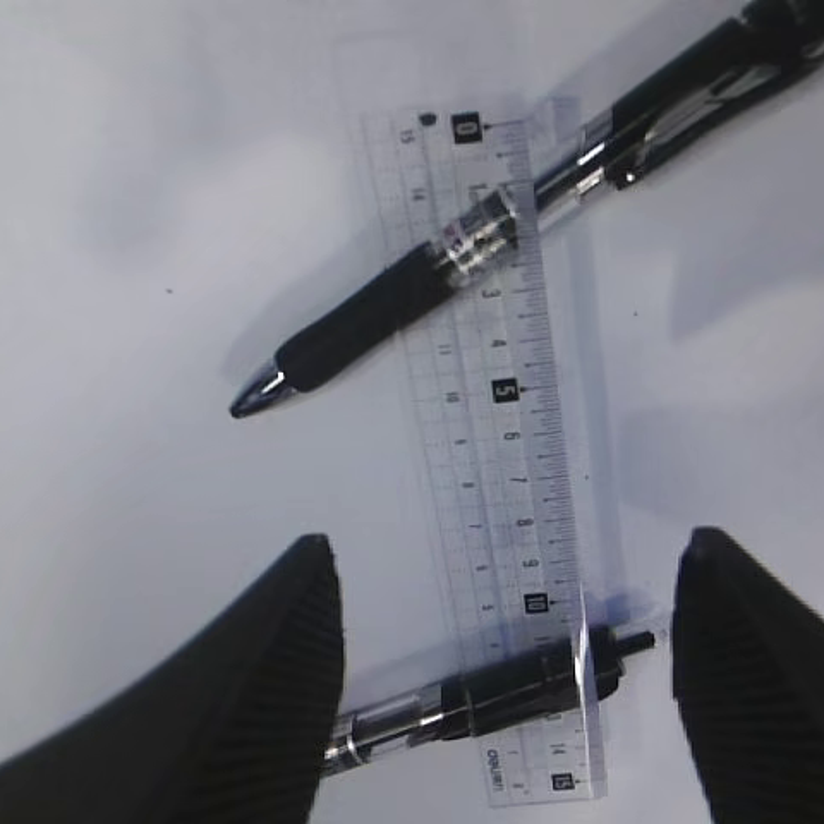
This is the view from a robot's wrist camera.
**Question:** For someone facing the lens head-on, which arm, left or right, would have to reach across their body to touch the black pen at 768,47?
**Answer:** right

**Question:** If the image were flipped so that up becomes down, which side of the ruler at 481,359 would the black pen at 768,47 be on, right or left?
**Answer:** right

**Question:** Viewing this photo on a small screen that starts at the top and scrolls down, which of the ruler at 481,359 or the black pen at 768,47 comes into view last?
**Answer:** the ruler

